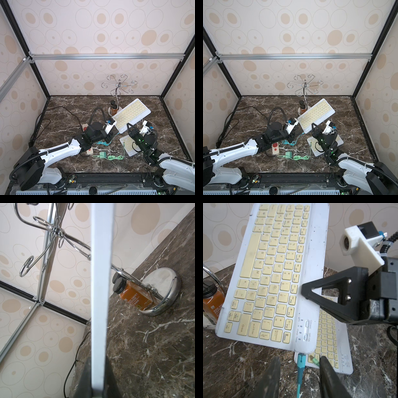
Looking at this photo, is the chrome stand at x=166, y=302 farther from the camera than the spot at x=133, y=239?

No

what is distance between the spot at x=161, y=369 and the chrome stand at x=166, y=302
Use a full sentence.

The Euclidean distance from the spot at x=161, y=369 to the chrome stand at x=166, y=302 measures 14 cm.

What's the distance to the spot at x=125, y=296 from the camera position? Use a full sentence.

In camera coordinates, the spot at x=125, y=296 has a depth of 29 cm.

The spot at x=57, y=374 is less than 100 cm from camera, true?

Yes

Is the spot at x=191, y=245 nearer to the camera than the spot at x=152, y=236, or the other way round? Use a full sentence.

Of the spot at x=191, y=245 and the spot at x=152, y=236, the one nearer the lens is the spot at x=191, y=245.

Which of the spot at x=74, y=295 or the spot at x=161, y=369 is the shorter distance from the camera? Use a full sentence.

Checking the spot at x=74, y=295 against the spot at x=161, y=369, the one with less depth is the spot at x=161, y=369.

